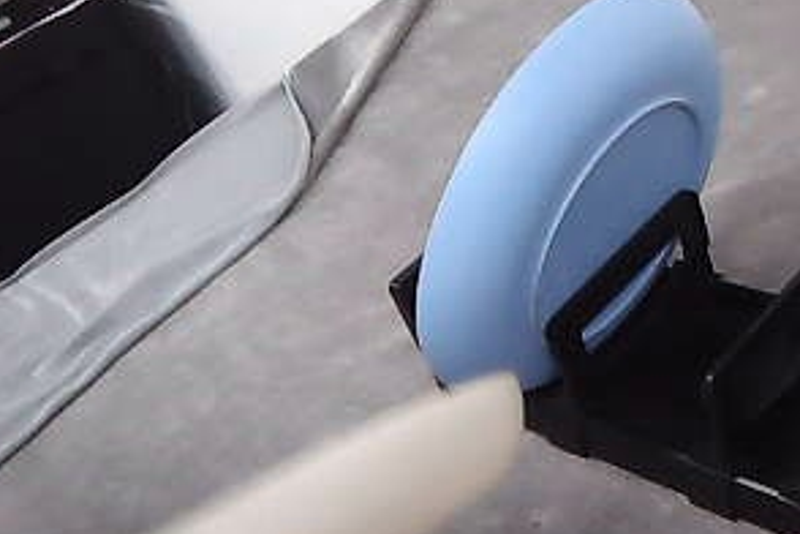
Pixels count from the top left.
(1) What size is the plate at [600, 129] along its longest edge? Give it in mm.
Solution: Estimated 183 millimetres.
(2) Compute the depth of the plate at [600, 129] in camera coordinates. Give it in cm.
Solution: The depth is 48 centimetres.
